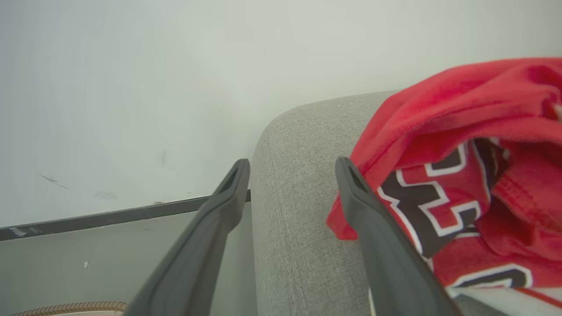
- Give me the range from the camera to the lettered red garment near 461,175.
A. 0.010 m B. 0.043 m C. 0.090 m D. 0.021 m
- C.
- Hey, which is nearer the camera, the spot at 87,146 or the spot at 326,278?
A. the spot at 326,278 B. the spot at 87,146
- A.
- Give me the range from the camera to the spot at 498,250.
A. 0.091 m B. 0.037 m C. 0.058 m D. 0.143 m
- A.
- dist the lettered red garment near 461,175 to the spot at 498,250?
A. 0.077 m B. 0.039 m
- B.
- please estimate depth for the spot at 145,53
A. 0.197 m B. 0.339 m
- B.
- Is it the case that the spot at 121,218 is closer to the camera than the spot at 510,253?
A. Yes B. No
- B.
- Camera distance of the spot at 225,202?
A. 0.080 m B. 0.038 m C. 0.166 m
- A.
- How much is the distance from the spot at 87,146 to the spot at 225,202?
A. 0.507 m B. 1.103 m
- A.
